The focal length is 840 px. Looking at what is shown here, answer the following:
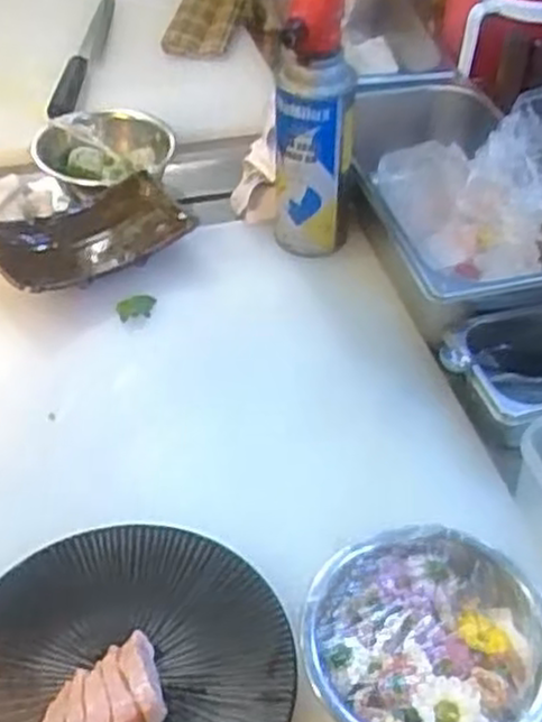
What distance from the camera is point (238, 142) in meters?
0.949

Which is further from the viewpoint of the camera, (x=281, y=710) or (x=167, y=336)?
(x=167, y=336)

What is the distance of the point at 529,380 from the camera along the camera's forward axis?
652mm

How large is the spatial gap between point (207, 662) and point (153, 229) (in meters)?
0.409

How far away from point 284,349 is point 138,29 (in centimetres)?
59.8

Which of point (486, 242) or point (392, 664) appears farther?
point (486, 242)

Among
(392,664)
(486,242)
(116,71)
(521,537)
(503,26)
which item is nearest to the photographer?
(392,664)

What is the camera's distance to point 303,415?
649 millimetres

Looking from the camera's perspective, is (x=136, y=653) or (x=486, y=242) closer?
(x=136, y=653)

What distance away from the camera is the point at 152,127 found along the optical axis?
2.930ft

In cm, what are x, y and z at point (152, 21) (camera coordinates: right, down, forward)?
(-15.1, -43.2, 110.1)

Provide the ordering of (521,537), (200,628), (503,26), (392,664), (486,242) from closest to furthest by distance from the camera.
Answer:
1. (392,664)
2. (200,628)
3. (521,537)
4. (486,242)
5. (503,26)

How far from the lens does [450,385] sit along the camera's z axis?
652mm

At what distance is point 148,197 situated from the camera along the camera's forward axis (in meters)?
0.777

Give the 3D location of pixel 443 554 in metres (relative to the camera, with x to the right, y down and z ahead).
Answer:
(0.102, 0.114, 0.486)

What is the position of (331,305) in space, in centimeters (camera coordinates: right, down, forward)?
(5.1, -4.7, 71.2)

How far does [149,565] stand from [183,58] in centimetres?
74.8

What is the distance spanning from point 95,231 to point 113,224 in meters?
0.017

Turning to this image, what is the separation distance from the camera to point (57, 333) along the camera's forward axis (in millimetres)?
700

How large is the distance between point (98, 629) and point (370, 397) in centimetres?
27.1

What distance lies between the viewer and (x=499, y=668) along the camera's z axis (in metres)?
0.452

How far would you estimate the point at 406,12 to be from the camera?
1.118 m

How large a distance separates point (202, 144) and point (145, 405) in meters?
0.405
